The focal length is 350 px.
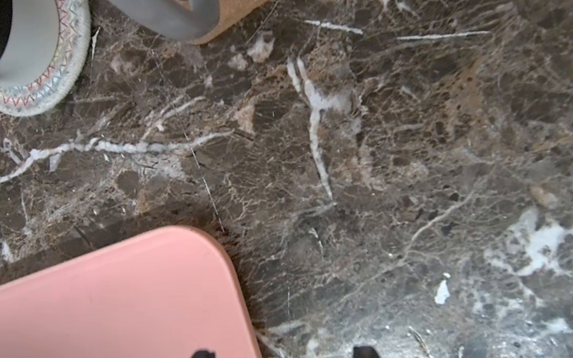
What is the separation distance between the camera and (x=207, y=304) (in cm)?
20.3

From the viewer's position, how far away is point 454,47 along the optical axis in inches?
6.35

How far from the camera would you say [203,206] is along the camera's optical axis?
202mm

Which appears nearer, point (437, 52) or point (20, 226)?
point (437, 52)

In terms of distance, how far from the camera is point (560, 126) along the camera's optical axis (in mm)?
153

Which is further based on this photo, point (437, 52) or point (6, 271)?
point (6, 271)

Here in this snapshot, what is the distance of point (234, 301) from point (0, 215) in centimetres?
18.8

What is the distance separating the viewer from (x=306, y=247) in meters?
0.187

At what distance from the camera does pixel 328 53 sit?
0.177 meters

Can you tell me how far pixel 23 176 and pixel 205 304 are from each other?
15.4 centimetres

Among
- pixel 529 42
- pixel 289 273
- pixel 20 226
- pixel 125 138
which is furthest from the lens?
pixel 20 226

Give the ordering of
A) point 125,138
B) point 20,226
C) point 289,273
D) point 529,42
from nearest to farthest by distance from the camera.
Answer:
point 529,42
point 289,273
point 125,138
point 20,226

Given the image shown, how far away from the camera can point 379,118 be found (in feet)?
0.566

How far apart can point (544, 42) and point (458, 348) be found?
0.136m

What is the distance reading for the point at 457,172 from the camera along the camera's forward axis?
6.49 inches

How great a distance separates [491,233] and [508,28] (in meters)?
0.087

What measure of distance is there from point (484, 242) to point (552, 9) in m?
0.100

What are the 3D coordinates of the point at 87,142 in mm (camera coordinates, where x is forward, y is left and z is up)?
(221, 126, 22)

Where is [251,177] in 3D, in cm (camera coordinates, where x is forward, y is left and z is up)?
(19.3, 1.9, 0.1)

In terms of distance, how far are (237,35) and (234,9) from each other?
13mm

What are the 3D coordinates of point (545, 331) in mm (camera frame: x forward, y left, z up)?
(160, -116, -64)

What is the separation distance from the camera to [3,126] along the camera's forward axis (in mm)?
239

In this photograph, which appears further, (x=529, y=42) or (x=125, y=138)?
(x=125, y=138)
